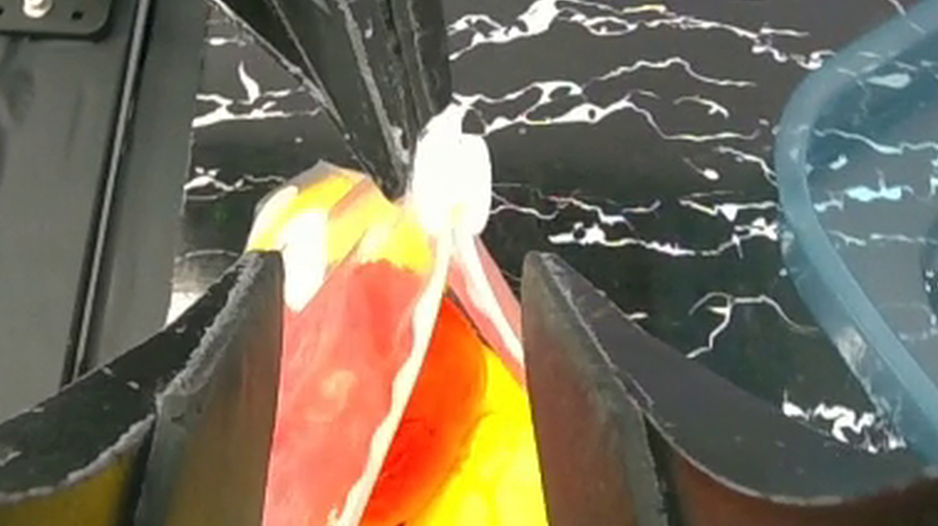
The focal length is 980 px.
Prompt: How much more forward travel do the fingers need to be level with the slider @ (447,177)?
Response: Estimated 1.9 cm.

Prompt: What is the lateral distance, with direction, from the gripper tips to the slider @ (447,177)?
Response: Something like 0.8 cm right.

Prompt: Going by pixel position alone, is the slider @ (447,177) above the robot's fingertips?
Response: Yes.

